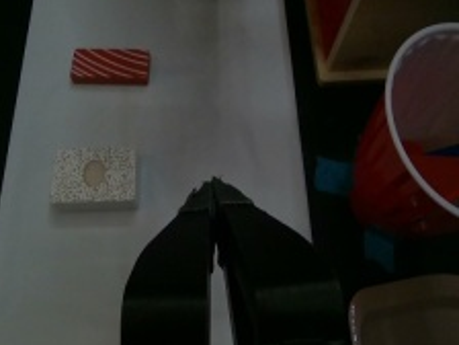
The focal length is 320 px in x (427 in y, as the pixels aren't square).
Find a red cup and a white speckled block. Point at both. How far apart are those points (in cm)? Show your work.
Red cup: pixel (419, 103), depth ≈ 24.4 cm
White speckled block: pixel (85, 177), depth ≈ 26.0 cm
Offset across the image ≈ 26.4 cm
Depth offset = 26.0 − 24.4 = 1.6 cm
Distance = √(offset across the image² + depth offset²) = √(26.4² + 1.6²) = 26.4 cm
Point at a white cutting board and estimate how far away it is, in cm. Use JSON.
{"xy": [220, 99], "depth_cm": 30.5}
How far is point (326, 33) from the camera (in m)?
0.305
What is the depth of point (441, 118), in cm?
24.4
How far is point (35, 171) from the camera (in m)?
0.282
